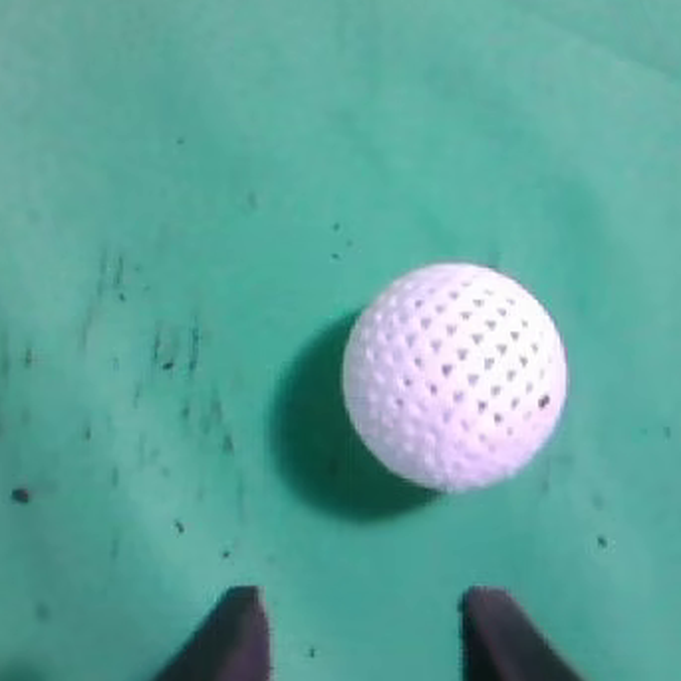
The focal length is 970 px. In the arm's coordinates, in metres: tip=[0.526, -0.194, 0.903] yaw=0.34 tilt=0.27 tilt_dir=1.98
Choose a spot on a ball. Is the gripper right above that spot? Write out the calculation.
Ball: at (455, 372)
Where the gripper would land: (355, 439)
Error right in the image: about 0.017 m
Error up in the image: about 0.019 m
Image right, in the arm's axes = (cos(yaw), sin(yaw)) = (cos(0.34), sin(0.34)) = (0.943, 0.333)
Image up, in the arm's axes = (-sin(yaw), cos(yaw)) = (-0.333, 0.943)
Move = error right * image right + error up * image up = 0.017 * (0.943, 0.333) + 0.019 * (-0.333, 0.943) = (0.010, 0.024) m
Goal = tip + move = (0.526, -0.194) + (0.010, 0.024) = (0.536, -0.170) m
Length of the move = sqrt(0.010^2 + 0.024^2) = 0.026 m
Lined up (within 0.02 m)? 0.026 >= 0.02, so no
